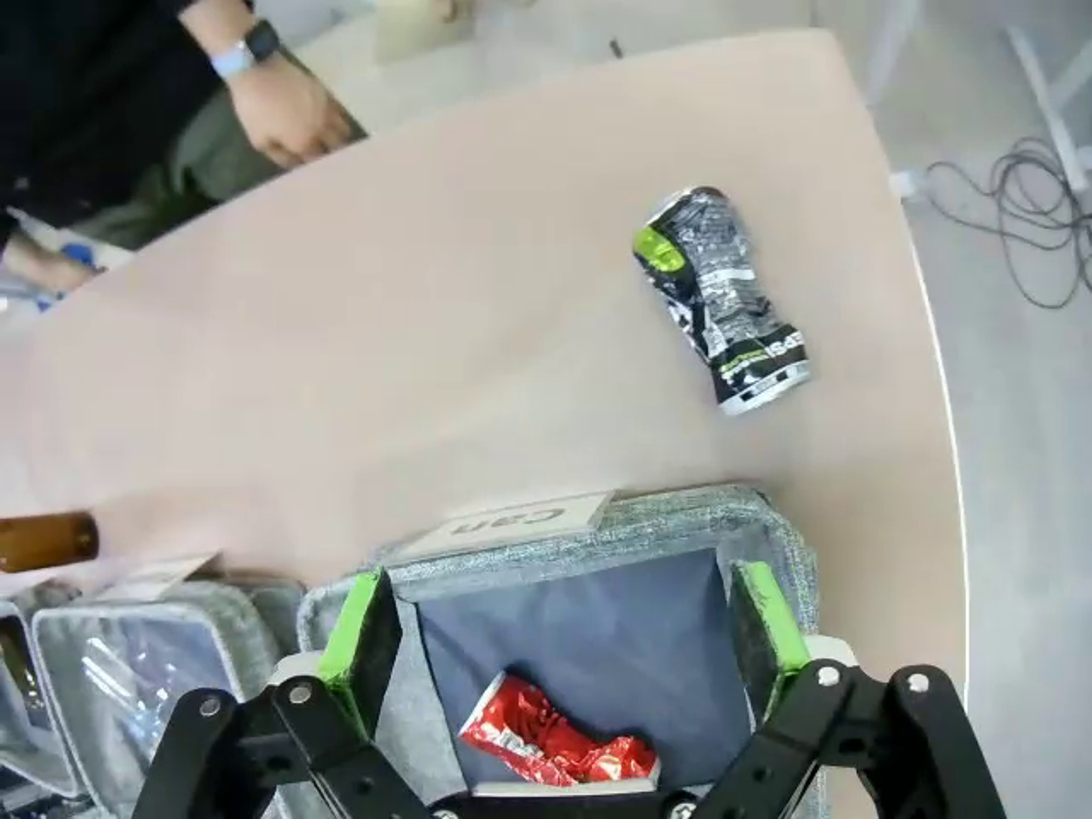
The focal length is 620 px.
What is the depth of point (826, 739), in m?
0.086
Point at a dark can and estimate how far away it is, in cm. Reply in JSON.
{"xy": [720, 299], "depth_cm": 32.1}
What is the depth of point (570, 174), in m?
0.389
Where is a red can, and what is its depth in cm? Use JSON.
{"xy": [555, 743], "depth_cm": 34.4}
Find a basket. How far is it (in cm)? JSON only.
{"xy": [683, 514], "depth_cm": 29.1}
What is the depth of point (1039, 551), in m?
0.975
